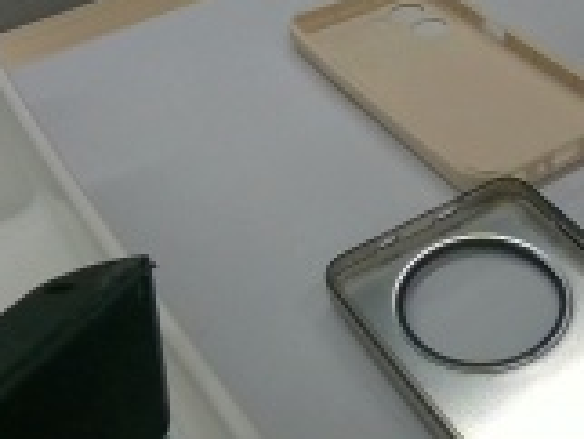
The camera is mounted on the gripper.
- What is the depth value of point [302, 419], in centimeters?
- About 22.5 centimeters.
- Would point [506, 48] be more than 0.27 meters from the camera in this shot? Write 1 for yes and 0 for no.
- 1
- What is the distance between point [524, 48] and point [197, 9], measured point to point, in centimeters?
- About 18.8 centimeters.
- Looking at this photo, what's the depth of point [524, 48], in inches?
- About 13.6 inches.
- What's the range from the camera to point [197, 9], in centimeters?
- About 44.7 centimeters.
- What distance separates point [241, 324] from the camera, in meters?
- About 0.258 meters.
